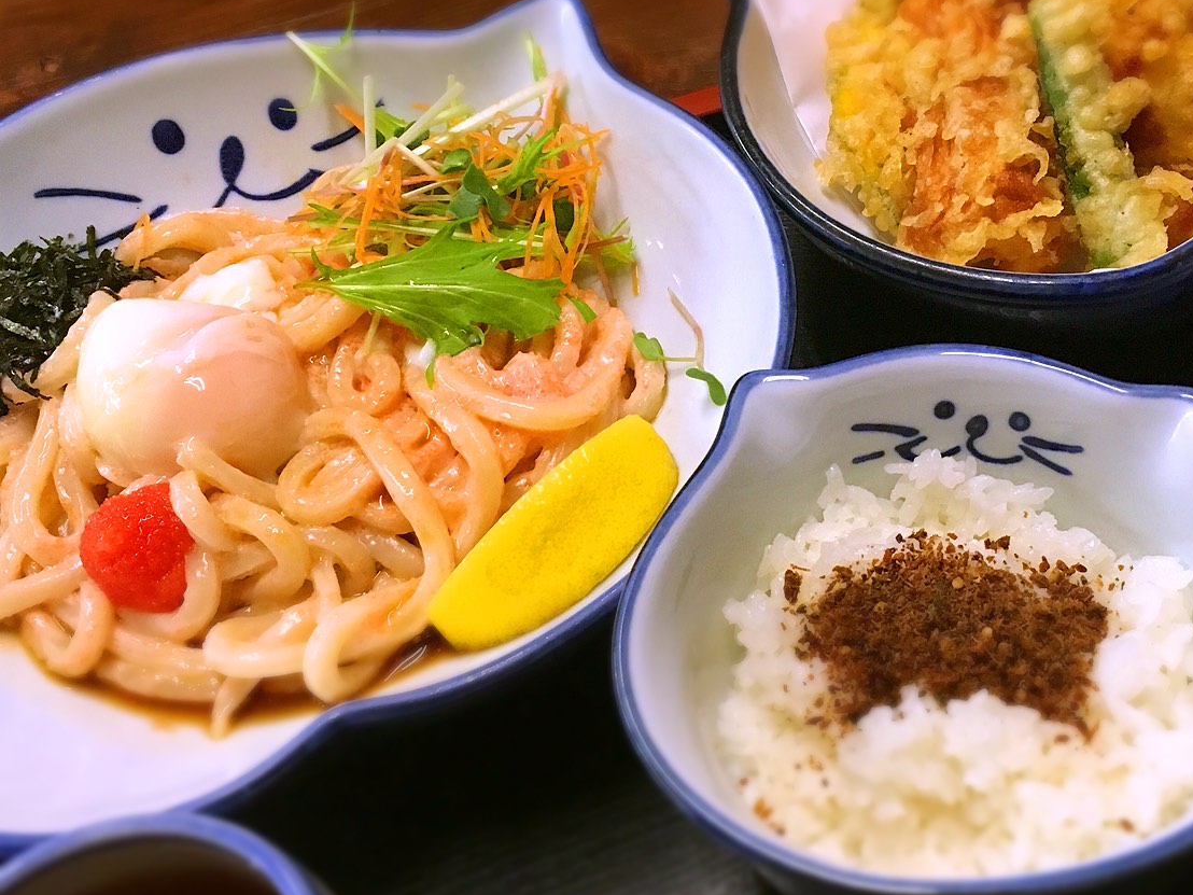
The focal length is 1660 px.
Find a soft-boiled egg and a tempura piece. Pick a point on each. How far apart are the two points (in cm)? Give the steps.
Soft-boiled egg: at (188, 385), depth ≈ 31.4 cm
Tempura piece: at (944, 74), depth ≈ 35.1 cm
Offset across the image ≈ 16.3 cm
Depth offset = 35.1 - 31.4 = 3.7 cm
Distance = sqrt(offset across the image^2 + depth offset^2) = sqrt(16.3^2 + 3.7^2) = 16.7 cm
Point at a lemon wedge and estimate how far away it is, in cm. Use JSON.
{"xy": [558, 536], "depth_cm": 29.2}
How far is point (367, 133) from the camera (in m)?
0.37
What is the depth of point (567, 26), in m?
0.37
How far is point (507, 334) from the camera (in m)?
0.35
